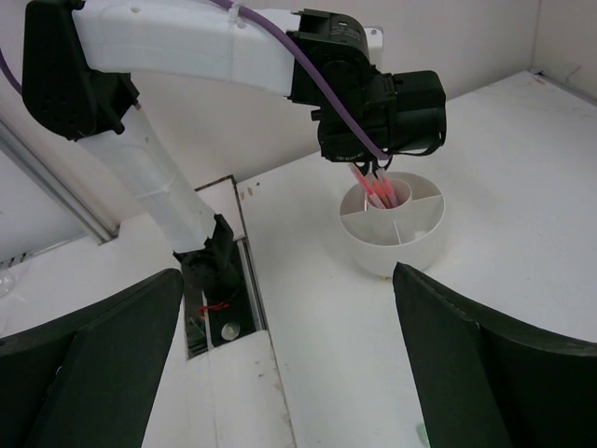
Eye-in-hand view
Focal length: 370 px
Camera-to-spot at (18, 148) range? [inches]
24.9

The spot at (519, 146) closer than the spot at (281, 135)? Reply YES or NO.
YES

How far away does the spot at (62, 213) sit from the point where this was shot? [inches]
32.0

